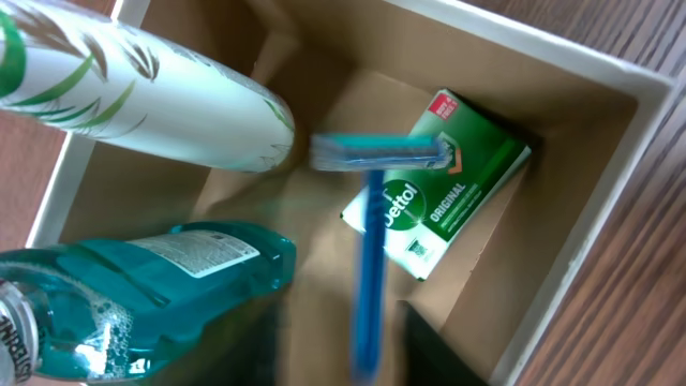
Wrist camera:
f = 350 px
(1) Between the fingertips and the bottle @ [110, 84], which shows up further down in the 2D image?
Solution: The fingertips are further down in the 2D image.
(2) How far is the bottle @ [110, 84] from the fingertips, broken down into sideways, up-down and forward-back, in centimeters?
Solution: 4.9 centimeters to the left, 6.1 centimeters up and 0.6 centimeters forward to reach the bottle @ [110, 84].
